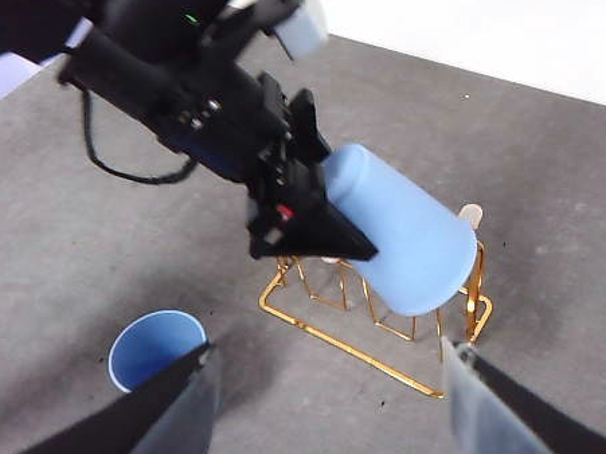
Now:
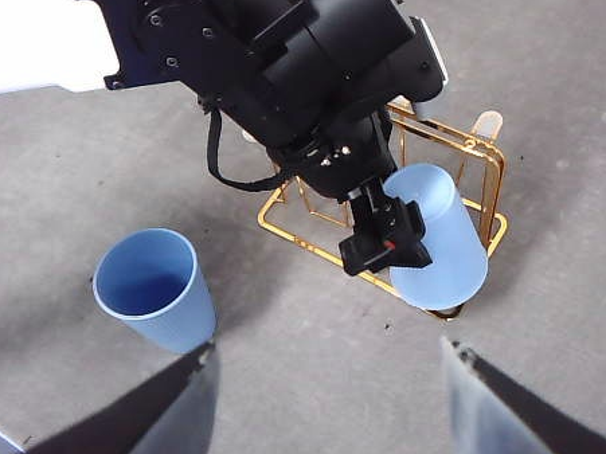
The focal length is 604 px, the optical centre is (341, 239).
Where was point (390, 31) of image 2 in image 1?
moved
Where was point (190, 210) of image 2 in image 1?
[196, 293]
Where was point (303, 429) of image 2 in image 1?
out of view
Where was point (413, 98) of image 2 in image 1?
moved
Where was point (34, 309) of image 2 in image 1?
[45, 389]
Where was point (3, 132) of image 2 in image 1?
[22, 221]
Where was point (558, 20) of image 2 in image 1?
[532, 121]
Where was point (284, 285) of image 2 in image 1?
[284, 364]
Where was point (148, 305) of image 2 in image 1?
hidden
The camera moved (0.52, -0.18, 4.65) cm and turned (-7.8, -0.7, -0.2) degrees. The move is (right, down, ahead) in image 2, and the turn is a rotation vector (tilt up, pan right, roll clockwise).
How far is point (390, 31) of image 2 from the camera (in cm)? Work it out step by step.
In image 1: it moved, so can't triangulate
Estimated depth ≈ 29.4 cm
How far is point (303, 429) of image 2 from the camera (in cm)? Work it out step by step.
In image 1: out of view, so can't triangulate
Estimated depth ≈ 51.3 cm
